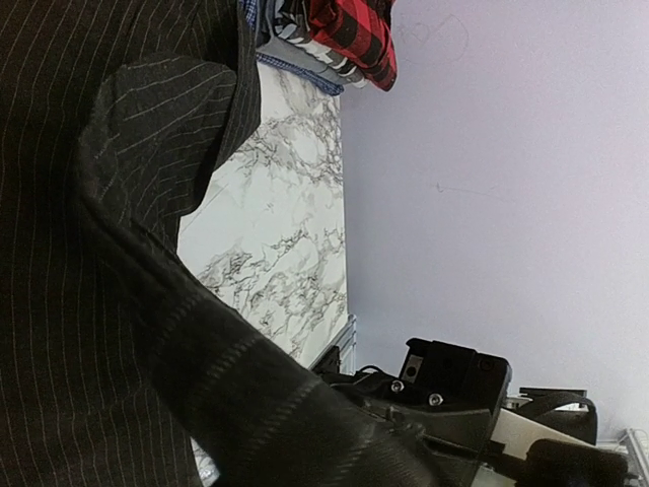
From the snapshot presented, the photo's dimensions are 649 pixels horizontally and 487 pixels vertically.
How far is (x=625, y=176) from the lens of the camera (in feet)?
1.522

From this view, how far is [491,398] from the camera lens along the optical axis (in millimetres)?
139

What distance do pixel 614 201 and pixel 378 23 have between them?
521 mm

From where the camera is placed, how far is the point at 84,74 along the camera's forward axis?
163 millimetres

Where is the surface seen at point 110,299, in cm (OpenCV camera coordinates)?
(-15.1, 3.4, 20.0)

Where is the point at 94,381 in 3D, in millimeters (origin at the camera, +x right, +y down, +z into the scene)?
(-161, 90, 184)

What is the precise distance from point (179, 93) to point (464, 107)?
53.6cm

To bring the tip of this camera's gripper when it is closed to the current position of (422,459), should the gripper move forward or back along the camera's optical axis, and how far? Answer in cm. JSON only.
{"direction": "back", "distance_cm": 2.8}

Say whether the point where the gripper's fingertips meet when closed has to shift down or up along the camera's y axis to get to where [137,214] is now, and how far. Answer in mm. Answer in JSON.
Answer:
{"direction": "up", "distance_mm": 77}

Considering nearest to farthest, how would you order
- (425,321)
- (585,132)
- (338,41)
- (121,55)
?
(121,55)
(338,41)
(585,132)
(425,321)

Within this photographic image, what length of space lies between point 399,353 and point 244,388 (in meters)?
0.695

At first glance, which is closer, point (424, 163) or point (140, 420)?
point (140, 420)

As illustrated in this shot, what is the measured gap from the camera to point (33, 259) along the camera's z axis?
0.145 metres

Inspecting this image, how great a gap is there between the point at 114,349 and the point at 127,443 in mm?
80

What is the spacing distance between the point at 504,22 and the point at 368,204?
1.518 feet

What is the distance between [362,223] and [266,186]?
0.330 m

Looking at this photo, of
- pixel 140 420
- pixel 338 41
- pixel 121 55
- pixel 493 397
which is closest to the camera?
pixel 493 397

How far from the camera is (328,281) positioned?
1.914ft

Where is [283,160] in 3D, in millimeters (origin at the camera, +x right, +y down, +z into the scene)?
(-60, -114, 423)

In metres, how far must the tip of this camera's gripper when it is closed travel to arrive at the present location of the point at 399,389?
0.061

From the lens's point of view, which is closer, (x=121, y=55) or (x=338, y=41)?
(x=121, y=55)

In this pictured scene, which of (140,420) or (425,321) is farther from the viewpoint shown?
(425,321)

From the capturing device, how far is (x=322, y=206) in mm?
545

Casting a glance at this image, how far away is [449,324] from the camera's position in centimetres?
66.2

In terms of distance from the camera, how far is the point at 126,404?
20.7 cm

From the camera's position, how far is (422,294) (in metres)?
0.673

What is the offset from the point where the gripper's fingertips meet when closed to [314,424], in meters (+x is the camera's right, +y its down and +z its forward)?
(-0.005, -0.013, -0.021)
